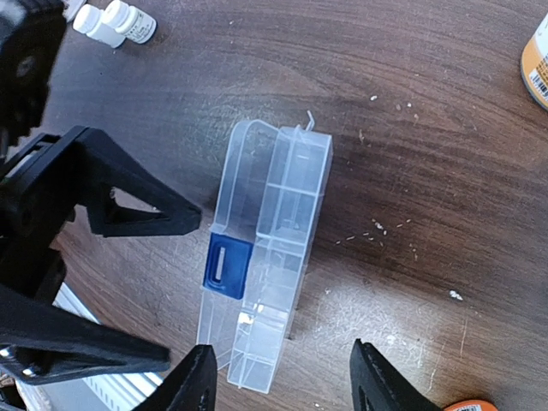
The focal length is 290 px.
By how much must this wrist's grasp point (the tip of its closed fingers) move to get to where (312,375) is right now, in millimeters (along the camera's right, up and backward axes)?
(21, -60, -78)

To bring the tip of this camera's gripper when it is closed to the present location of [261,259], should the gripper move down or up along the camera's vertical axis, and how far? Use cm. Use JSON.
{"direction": "up", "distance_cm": 3.2}

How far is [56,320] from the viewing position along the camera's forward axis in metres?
0.07

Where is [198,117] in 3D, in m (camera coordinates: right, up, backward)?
(-0.060, 0.065, -0.208)

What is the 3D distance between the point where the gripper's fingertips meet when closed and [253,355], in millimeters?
32

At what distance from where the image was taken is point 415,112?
149 millimetres

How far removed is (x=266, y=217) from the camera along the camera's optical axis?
0.11 m

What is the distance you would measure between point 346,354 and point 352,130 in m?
0.14

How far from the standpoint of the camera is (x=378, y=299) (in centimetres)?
15.6

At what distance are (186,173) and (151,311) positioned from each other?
0.408 ft

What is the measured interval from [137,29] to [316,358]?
0.31m

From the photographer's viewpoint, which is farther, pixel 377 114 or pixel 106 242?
pixel 106 242

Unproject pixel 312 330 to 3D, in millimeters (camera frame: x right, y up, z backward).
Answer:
(21, -81, -171)

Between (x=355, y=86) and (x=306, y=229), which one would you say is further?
(x=355, y=86)

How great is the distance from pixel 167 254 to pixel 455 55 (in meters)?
0.25

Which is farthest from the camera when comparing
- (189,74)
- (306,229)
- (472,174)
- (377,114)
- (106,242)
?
(106,242)

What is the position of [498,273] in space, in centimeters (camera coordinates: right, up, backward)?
(12.5, -4.0, -12.9)

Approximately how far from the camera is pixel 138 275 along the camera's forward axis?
0.761ft

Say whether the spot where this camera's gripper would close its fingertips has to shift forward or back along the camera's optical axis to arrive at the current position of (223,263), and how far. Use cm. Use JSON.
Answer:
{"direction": "forward", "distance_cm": 2.5}

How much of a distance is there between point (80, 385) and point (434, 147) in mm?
491

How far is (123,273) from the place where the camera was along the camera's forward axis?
0.24 metres

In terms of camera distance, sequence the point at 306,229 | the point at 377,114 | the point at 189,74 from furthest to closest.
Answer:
the point at 189,74
the point at 377,114
the point at 306,229

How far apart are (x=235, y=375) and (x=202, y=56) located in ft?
0.73

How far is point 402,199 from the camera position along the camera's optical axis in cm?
15.3

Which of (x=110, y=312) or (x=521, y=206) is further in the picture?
(x=110, y=312)

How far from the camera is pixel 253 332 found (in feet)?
0.39

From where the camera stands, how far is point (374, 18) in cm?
15.7
